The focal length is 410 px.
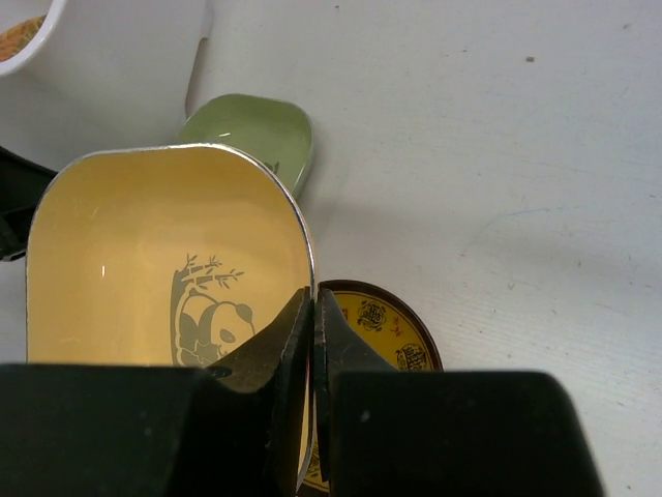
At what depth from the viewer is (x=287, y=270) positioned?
0.170m

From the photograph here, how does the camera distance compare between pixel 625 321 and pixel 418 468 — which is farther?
pixel 625 321

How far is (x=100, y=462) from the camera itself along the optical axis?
29 mm

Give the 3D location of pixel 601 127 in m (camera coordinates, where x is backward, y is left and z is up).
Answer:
(-0.301, -0.203, 0.095)

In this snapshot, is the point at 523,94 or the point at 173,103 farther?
the point at 173,103

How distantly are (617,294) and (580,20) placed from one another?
0.234 metres

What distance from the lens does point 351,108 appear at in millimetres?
377

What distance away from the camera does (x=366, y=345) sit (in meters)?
0.094

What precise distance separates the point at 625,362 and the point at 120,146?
43.2 cm

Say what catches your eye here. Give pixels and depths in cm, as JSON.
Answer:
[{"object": "yellow plate", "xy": [155, 259], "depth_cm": 19.6}]

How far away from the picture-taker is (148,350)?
0.648 feet

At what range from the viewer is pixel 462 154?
328mm

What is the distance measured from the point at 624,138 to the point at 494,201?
0.333ft

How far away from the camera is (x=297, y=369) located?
0.080 m

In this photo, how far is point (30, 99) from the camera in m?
0.296

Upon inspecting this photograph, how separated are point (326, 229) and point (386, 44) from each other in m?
0.196

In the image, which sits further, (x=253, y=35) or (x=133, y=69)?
(x=253, y=35)

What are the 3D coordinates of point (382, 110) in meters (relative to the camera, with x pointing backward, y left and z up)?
(-0.366, -0.046, 0.131)
